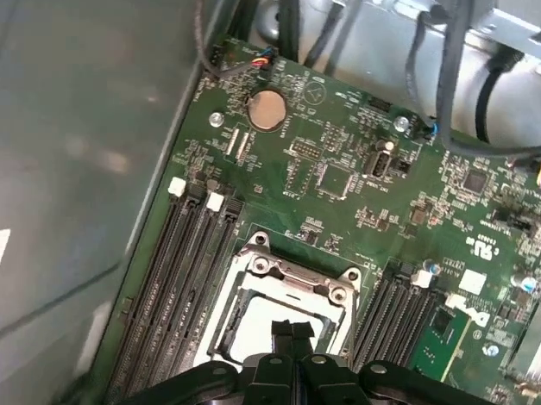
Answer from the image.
If I'm looking through this camera, how far away is point <495, 102>?
8.0 in.
What's the depth to point <418, 283>?
7.0 in.
the depth at point <370, 16>?
7.9 in.
